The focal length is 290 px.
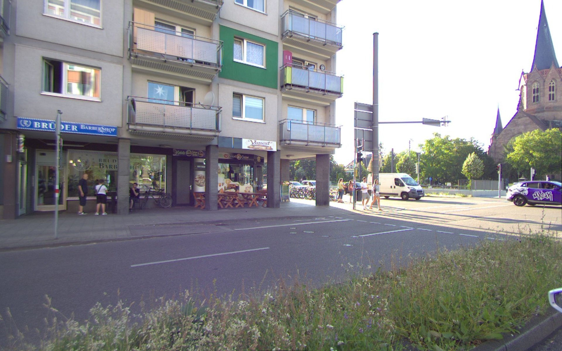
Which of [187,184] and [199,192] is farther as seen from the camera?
[187,184]

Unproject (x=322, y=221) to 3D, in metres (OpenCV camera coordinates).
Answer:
(1.51, 1.63, 11.20)

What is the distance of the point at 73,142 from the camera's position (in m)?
13.1

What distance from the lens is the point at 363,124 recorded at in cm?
2026

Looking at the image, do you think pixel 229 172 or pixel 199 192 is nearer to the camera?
pixel 199 192

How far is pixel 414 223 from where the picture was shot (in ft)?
33.9

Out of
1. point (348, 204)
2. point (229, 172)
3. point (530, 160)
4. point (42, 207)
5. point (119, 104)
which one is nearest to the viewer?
point (119, 104)

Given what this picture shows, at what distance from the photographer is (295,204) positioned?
16.4 meters

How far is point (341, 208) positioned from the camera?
15.8 m

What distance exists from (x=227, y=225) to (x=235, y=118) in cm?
626

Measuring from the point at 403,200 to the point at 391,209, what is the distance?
26.0 feet

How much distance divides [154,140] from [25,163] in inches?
204

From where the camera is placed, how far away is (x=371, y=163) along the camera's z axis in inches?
787

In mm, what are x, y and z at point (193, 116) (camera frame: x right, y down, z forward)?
(-3897, -2534, 12463)

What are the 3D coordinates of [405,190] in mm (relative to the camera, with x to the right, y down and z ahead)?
(11058, 1097, 26006)

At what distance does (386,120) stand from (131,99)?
16.3 m

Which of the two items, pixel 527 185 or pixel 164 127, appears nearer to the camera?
pixel 164 127

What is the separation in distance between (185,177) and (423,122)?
1823 centimetres

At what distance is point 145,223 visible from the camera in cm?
978

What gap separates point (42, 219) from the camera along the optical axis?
10.1 metres

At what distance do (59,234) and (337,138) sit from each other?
13391 mm

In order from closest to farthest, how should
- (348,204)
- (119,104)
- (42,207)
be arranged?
(119,104) → (42,207) → (348,204)

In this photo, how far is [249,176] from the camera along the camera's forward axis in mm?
22364
